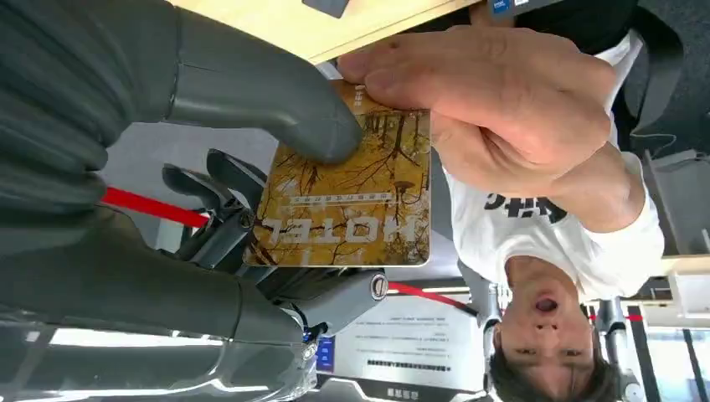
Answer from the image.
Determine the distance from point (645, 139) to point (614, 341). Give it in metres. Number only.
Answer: 1.32
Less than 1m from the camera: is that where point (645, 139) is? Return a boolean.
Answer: False
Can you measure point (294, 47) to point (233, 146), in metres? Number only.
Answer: 1.98
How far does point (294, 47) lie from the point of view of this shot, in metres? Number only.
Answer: 0.52
